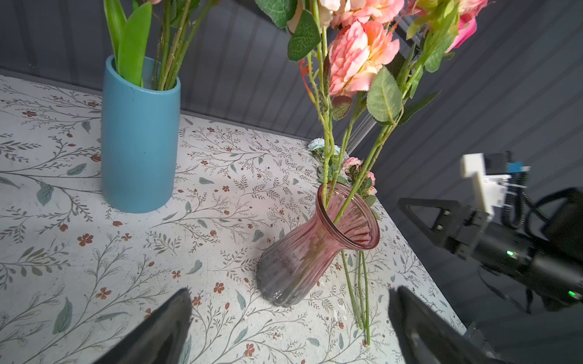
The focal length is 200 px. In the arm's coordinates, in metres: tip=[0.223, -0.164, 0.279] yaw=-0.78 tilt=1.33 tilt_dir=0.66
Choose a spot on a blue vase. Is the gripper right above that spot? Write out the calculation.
Blue vase: pixel (139, 135)
Going straight down, the gripper lands: below the picture
Gap right in the picture: about -0.147 m
Gap up in the picture: about 0.185 m
Picture right, in the arm's axes = (cos(yaw), sin(yaw)) = (cos(-0.78), sin(-0.78)) = (0.711, -0.703)
Picture up, in the arm's axes = (-sin(yaw), cos(yaw)) = (0.703, 0.711)
Move = gap right * picture right + gap up * picture up = -0.147 * (0.711, -0.703) + 0.185 * (0.703, 0.711) = (0.026, 0.235) m
New position = tip + move = (0.223, -0.164) + (0.026, 0.235) = (0.249, 0.071) m
Length of the move = sqrt(0.026^2 + 0.235^2) = 0.236 m
Lined up (within 0.02 m)? 0.236 >= 0.02, so no
